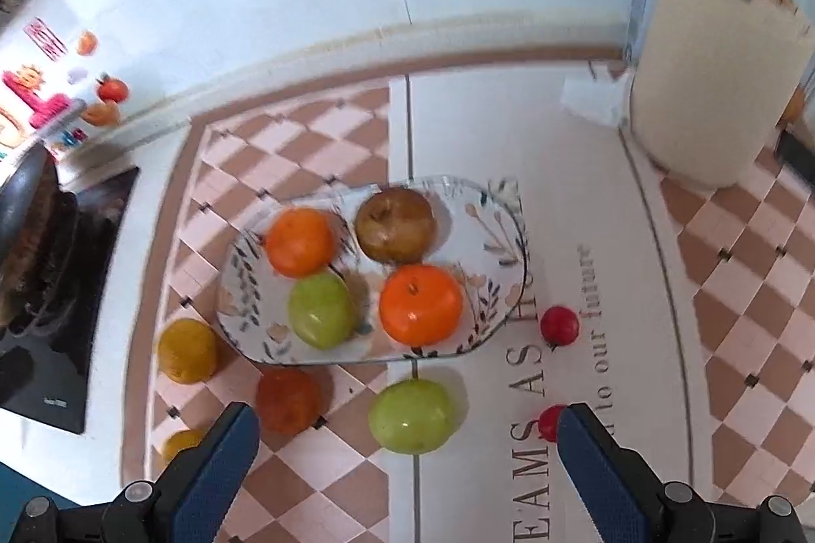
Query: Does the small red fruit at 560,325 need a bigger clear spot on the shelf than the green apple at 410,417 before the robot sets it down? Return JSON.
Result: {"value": "no"}
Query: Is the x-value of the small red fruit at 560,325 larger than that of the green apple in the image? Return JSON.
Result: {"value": "yes"}
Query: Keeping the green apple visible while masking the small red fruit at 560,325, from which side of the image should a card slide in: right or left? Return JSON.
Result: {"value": "right"}
